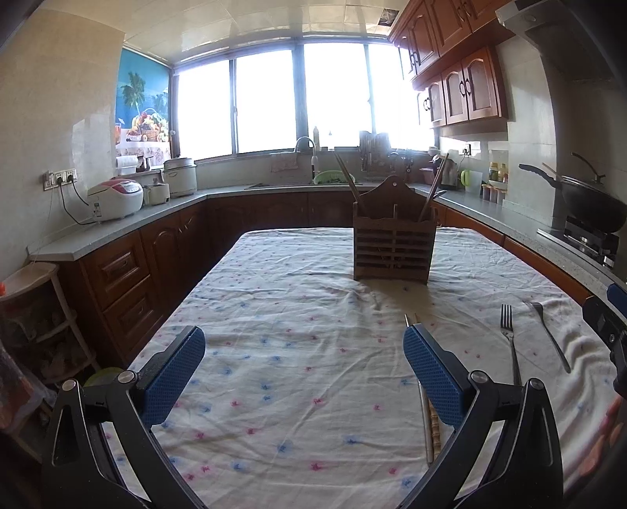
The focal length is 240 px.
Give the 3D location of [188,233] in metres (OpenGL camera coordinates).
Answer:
(-0.697, 0.147, -1.374)

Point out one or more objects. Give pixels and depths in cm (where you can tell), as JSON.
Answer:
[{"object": "stove", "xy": [579, 242]}, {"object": "steel fork", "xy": [510, 345]}, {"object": "sink", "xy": [282, 186]}, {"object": "wooden utensil holder", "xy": [394, 242], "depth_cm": 39.2}, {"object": "table", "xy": [298, 298], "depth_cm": 38.3}]

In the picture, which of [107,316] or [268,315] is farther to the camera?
[107,316]

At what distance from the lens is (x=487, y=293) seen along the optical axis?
34.2cm

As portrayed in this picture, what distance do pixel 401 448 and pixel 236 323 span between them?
0.259 metres

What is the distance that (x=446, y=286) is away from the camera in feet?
1.260

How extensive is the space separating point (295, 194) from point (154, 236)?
89.7 cm

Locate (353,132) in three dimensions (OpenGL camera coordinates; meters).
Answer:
(0.478, 1.154, -1.999)

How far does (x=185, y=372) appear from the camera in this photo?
0.084 meters

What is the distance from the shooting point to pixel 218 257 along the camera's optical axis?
1.746m

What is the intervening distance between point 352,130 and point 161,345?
225.3 cm

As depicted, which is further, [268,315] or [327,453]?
[268,315]

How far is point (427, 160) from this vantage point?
1.811 meters

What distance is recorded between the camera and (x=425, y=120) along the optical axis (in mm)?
1584

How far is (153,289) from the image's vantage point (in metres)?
1.032

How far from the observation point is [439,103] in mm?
1279

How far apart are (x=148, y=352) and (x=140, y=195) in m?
1.172

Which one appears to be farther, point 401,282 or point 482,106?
point 482,106
